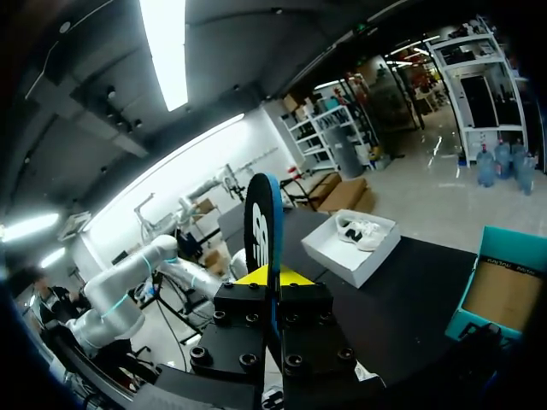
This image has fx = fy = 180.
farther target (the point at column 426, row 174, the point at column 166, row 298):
the point at column 166, row 298
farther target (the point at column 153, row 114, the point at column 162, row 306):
the point at column 153, row 114
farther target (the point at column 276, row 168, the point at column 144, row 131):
the point at column 276, row 168
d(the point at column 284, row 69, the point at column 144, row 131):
3.86 m
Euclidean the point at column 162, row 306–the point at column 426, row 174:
5.09 m
